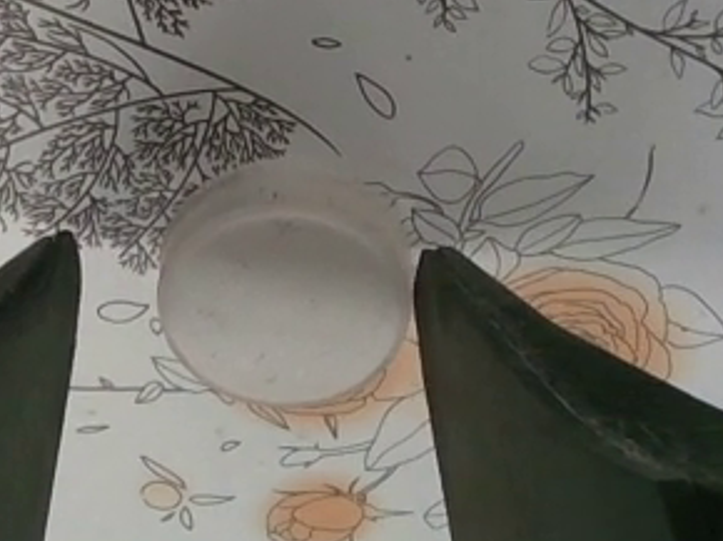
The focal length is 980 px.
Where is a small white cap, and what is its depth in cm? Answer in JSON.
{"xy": [287, 263], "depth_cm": 13.5}
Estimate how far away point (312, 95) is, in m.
0.146
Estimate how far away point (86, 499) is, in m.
0.187
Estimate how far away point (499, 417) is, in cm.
9.7
